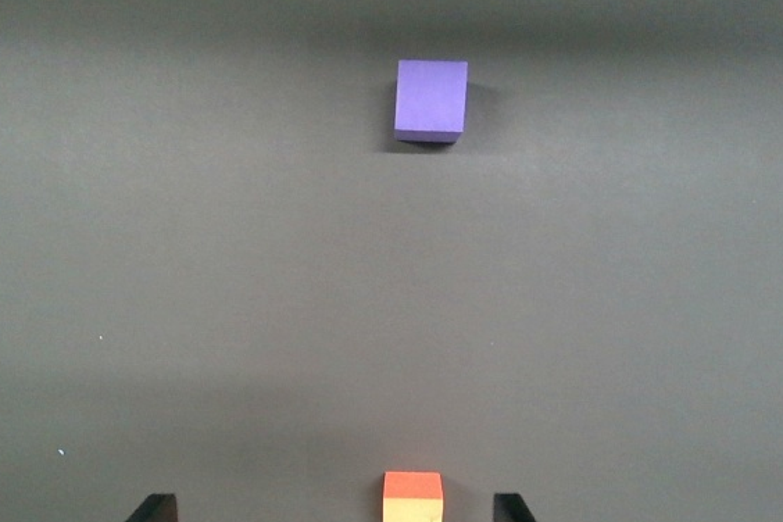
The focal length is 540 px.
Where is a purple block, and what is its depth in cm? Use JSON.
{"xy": [432, 88], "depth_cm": 47.3}
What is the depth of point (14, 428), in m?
0.629
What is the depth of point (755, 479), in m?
0.567
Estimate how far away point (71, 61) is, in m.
0.553
